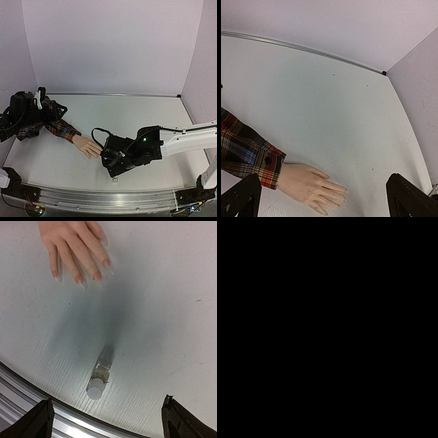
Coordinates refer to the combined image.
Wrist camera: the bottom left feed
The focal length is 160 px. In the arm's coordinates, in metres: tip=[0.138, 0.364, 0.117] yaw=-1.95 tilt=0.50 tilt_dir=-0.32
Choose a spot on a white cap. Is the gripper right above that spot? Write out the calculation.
White cap: at (98, 379)
Where the gripper would land: (112, 369)
Gap right in the image: about -0.016 m
Gap up in the image: about -0.003 m
Image right, in the arm's axes = (cos(yaw), sin(yaw)) = (cos(-1.95), sin(-1.95)) = (-0.370, -0.929)
Image up, in the arm's axes = (-sin(yaw), cos(yaw)) = (0.929, -0.370)
Move = gap right * image right + gap up * image up = -0.016 * (-0.370, -0.929) + (-0.003) * (0.929, -0.370) = (0.003, 0.016) m
Goal = tip + move = (0.138, 0.364) + (0.003, 0.016) = (0.141, 0.380) m
Distance to move = sqrt(0.003^2 + 0.016^2) = 0.016 m
Lined up (within 0.02 m)? 0.016 < 0.02, so yes
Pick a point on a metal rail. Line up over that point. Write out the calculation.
Metal rail: at (8, 389)
Where the gripper would land: (112, 369)
Gap right in the image: about -0.169 m
Gap up in the image: about -0.040 m
Image right, in the arm's axes = (cos(yaw), sin(yaw)) = (cos(-1.95), sin(-1.95)) = (-0.370, -0.929)
Image up, in the arm's axes = (-sin(yaw), cos(yaw)) = (0.929, -0.370)
Move = gap right * image right + gap up * image up = -0.169 * (-0.370, -0.929) + (-0.040) * (0.929, -0.370) = (0.025, 0.172) m
Goal = tip + move = (0.138, 0.364) + (0.025, 0.172) = (0.163, 0.536) m
Distance to move = sqrt(0.025^2 + 0.172^2) = 0.174 m
Lined up before the move (within 0.02 m)? 0.174 >= 0.02, so no
